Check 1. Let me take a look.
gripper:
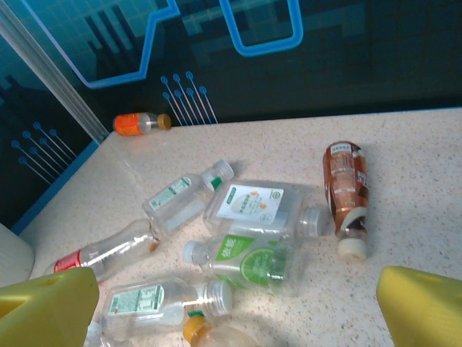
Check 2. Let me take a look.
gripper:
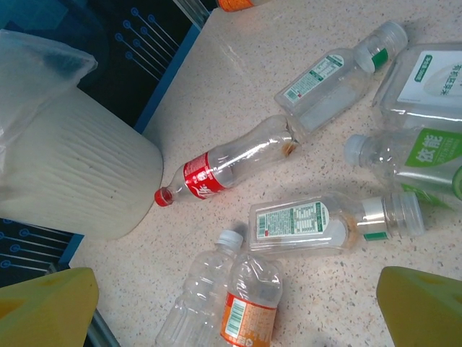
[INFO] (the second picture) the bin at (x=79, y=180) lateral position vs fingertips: Left 9 inches
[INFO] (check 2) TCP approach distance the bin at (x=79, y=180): 12 inches
